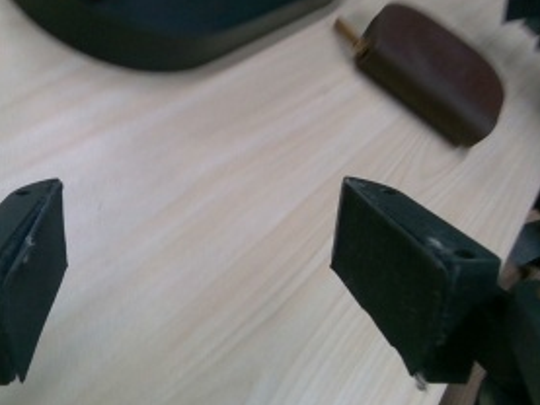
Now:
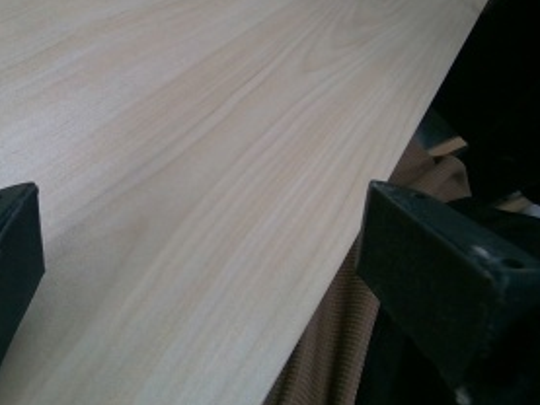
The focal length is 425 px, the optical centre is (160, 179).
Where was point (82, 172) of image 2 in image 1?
[203, 322]
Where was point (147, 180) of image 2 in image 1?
[256, 328]
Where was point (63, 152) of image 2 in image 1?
[187, 302]
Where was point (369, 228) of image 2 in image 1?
on the gripper
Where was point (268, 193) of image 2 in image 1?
[361, 339]
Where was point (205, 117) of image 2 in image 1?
[305, 261]
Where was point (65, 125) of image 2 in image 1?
[189, 275]
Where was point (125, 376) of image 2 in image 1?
out of view
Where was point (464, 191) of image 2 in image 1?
out of view
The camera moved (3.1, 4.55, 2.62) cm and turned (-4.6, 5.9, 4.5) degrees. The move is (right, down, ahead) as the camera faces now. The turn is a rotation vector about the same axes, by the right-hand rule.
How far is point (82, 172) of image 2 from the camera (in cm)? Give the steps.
Match in image 1: (203, 322)
Lens distortion: small
Without the rotation = (203, 322) rotated by (4.6, -5.9, -4.5) degrees = (168, 282)
Disparity in y = 282 - 172 = 110 px
Pixels from centre = 282 - 179 = 103 px
Depth = (focal length * move down - pixels from centre * move ahead) / disparity = (425 * 4.55 - 103 * 2.62) / 110 = (1933.75 - 269.86) / 110 = 1663.89 / 110 = 15.1 cm
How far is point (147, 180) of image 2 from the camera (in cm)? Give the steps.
Match in image 1: (256, 328)
Lens distortion: small
Without the rotation = (256, 328) rotated by (4.6, -5.9, -4.5) degrees = (219, 282)
Disparity in y = 282 - 180 = 102 px
Pixels from centre = 282 - 179 = 103 px
Depth = (focal length * move down - pixels from centre * move ahead) / disparity = (425 * 4.55 - 103 * 2.62) / 102 = (1933.75 - 269.86) / 102 = 1663.89 / 102 = 16.3 cm
